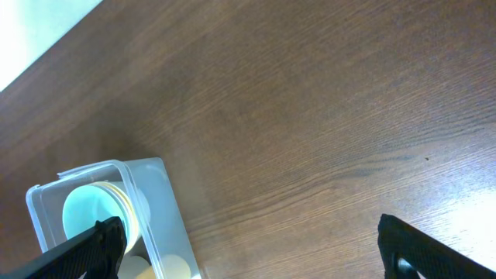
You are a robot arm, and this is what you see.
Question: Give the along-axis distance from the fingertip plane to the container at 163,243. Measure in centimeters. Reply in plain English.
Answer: The approach depth from the fingertips to the container at 163,243 is about 17.3 cm.

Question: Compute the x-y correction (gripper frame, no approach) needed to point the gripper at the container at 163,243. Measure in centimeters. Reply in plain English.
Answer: To center the container at 163,243 on the tool axis, the gripper moves 11.1 cm left and 19.5 cm down.

